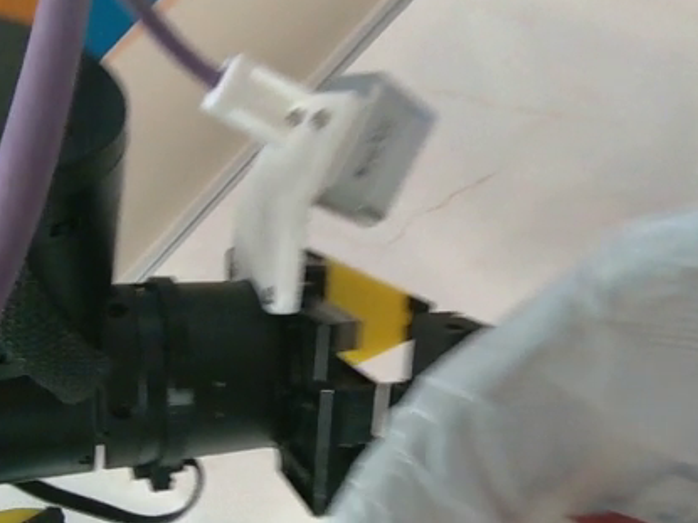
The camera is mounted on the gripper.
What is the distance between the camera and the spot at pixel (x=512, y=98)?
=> 20.7 inches
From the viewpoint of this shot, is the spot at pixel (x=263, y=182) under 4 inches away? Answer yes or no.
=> no
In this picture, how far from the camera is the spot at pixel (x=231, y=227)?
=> 23.9 inches
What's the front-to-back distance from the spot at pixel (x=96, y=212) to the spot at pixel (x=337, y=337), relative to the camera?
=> 2.0 inches
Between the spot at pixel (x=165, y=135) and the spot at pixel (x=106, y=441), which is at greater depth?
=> the spot at pixel (x=165, y=135)
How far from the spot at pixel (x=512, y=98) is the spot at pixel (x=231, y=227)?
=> 10.5 inches
